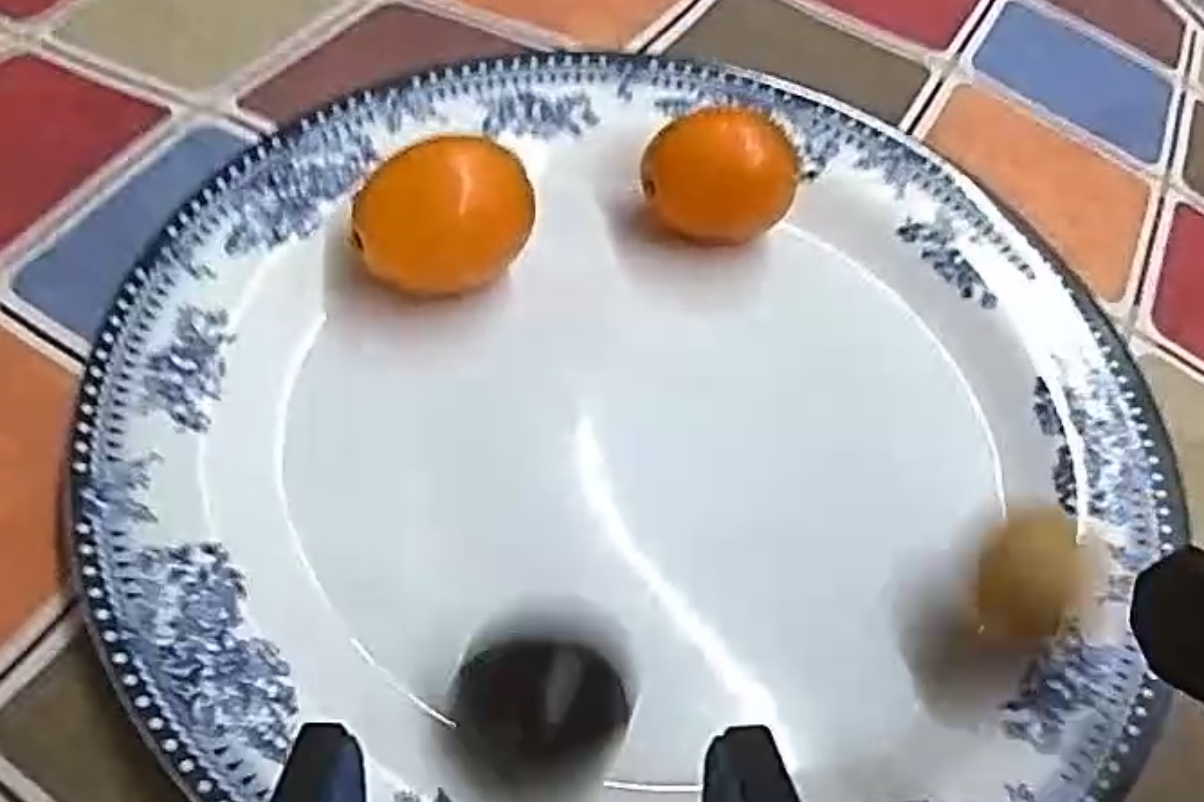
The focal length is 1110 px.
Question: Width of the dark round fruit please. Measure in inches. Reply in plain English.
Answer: I'd estimate 1.1 inches.

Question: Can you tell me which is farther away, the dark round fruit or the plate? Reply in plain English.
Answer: the plate

